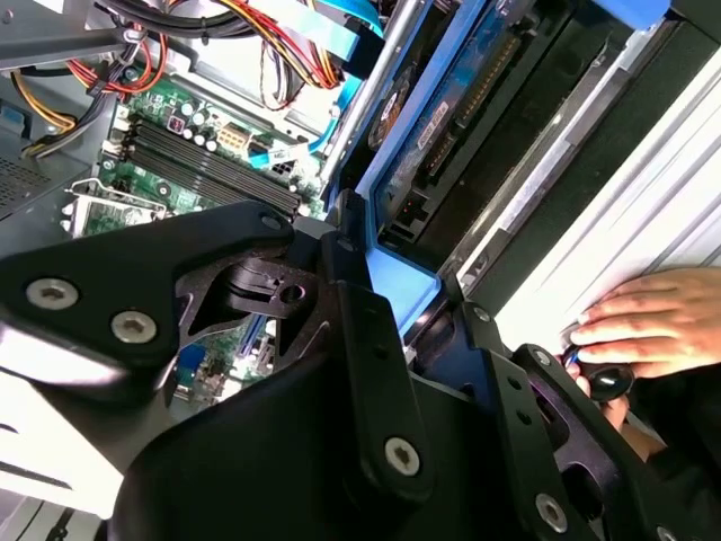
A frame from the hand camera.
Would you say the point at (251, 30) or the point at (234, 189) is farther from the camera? Looks like the point at (234, 189).
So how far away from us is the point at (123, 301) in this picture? That's 6.9 centimetres.
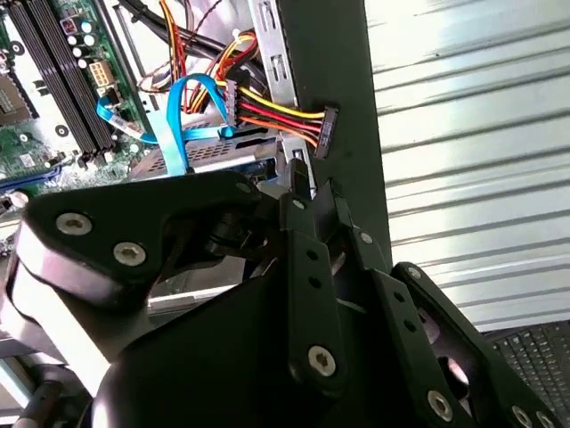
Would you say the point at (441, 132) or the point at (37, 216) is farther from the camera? Looks like the point at (441, 132).
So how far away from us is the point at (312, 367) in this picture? That's 6.2 centimetres.
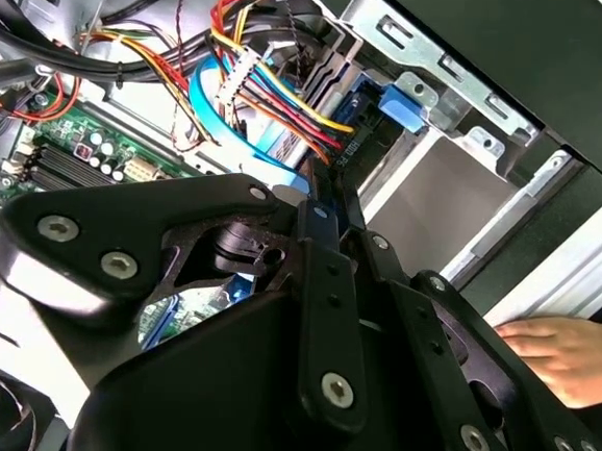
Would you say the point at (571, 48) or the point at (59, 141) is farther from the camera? Looks like the point at (59, 141).
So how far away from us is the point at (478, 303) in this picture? That's 17.4 centimetres.
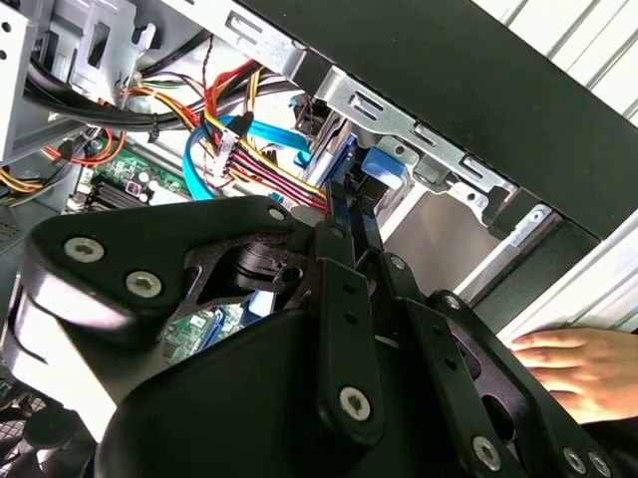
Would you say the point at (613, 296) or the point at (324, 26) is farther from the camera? Looks like the point at (613, 296).
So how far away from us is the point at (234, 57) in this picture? That's 28.2 centimetres.
